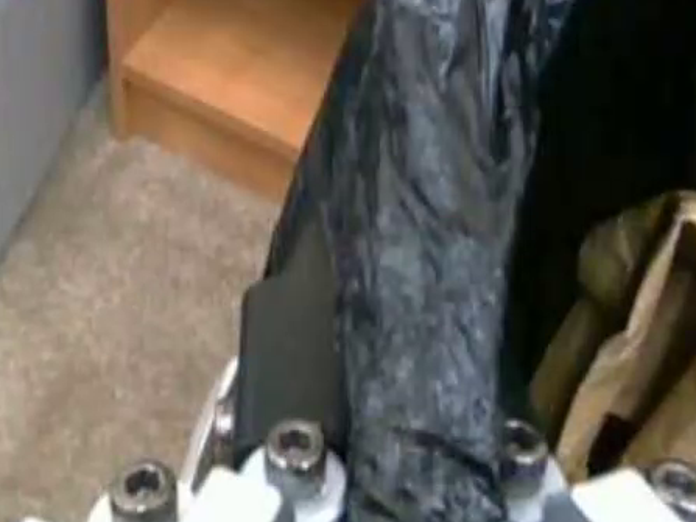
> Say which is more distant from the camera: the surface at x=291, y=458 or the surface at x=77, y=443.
the surface at x=77, y=443
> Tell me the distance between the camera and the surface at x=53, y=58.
roughly 61.8cm
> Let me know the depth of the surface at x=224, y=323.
roughly 61.6cm
